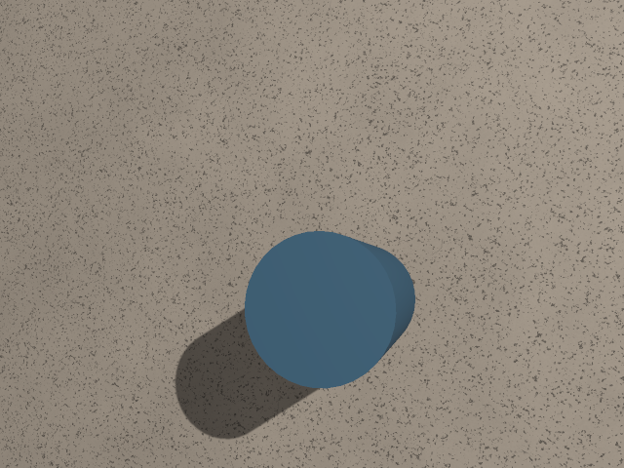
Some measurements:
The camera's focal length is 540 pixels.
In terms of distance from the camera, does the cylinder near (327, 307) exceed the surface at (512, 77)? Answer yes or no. no
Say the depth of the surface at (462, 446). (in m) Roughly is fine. 0.22 m
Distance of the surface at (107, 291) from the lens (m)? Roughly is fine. 0.26 m
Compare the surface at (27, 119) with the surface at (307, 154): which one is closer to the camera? the surface at (307, 154)
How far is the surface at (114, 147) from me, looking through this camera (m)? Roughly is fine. 0.27 m
